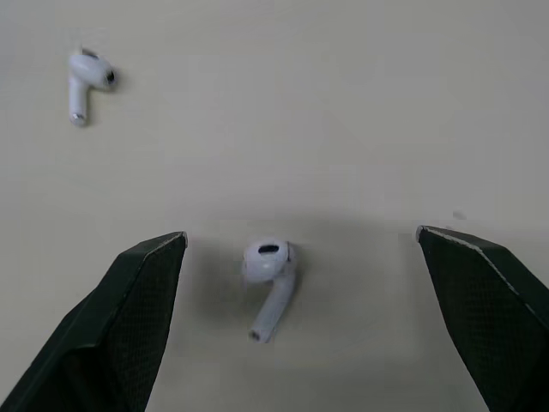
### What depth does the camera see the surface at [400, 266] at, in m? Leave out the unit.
0.105

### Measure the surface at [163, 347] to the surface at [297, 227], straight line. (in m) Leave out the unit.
0.052

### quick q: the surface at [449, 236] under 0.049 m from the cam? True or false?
False.

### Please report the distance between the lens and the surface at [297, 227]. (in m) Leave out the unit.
0.108

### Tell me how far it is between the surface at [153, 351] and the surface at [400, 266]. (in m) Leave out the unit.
0.074

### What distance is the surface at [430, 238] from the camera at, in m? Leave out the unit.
0.093

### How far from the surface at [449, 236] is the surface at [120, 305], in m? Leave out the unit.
0.079

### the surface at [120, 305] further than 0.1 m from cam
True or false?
False.

